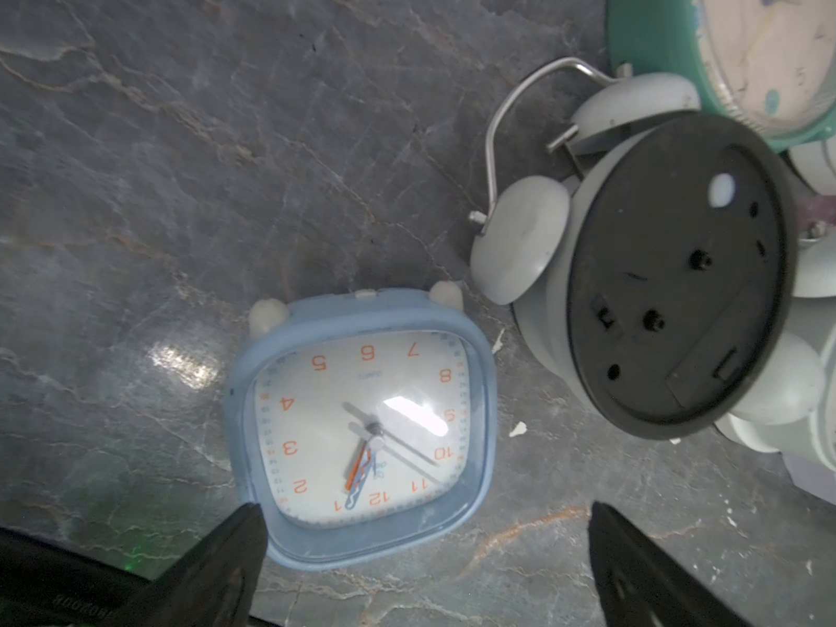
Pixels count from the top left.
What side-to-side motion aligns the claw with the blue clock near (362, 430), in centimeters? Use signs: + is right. -2.2
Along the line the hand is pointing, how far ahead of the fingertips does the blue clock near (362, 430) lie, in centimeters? 2.9
